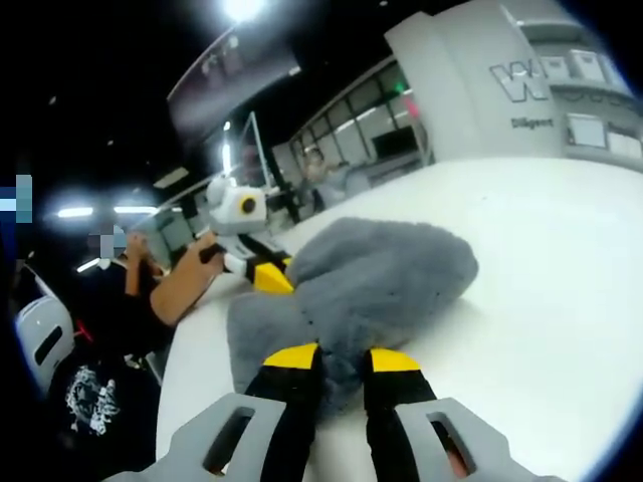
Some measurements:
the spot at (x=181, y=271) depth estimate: 31.4 centimeters
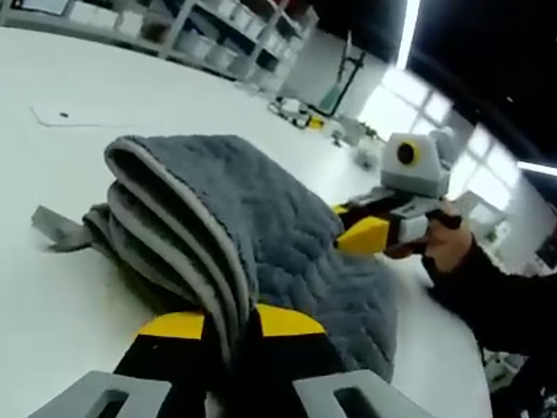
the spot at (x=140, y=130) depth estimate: 29.0 centimeters
